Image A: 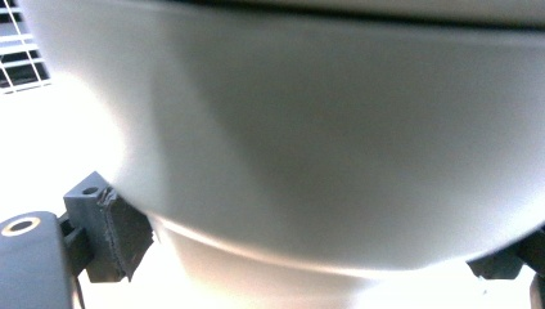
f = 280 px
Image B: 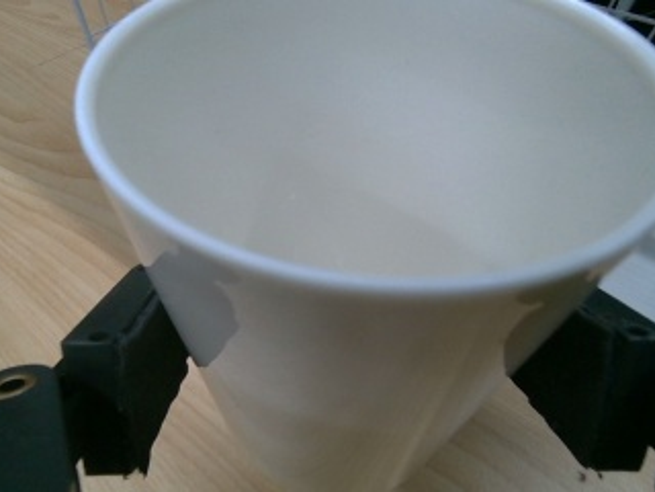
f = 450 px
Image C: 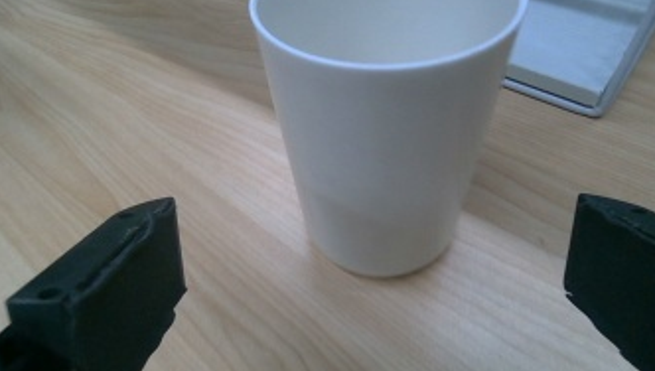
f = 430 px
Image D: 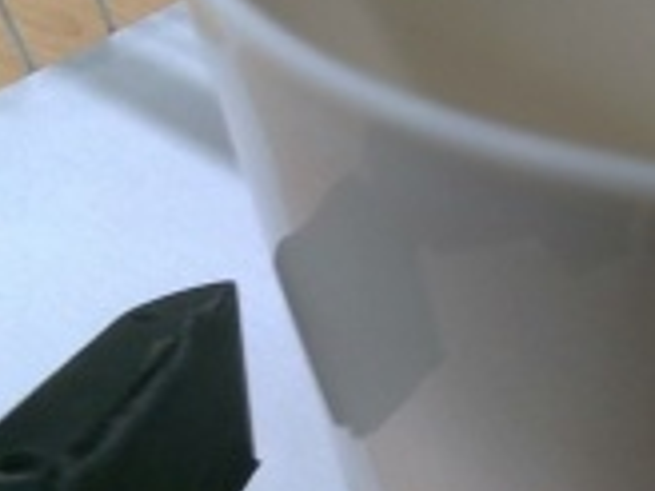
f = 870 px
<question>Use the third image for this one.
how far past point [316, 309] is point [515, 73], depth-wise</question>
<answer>~2.5 inches</answer>
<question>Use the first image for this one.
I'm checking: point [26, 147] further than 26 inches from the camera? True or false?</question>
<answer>false</answer>
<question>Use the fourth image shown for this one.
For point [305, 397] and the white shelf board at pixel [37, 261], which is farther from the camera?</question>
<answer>the white shelf board at pixel [37, 261]</answer>
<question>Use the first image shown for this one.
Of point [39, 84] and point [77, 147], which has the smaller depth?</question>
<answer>point [77, 147]</answer>
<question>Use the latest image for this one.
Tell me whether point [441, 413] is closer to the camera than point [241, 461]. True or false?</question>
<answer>true</answer>
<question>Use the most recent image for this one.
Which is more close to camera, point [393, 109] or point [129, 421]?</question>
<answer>point [393, 109]</answer>
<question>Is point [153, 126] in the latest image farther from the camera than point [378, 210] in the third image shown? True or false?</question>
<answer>true</answer>
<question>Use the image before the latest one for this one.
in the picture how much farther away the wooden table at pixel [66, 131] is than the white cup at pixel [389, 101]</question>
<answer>~5.8 inches</answer>
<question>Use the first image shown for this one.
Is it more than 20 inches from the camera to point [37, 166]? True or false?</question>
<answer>false</answer>
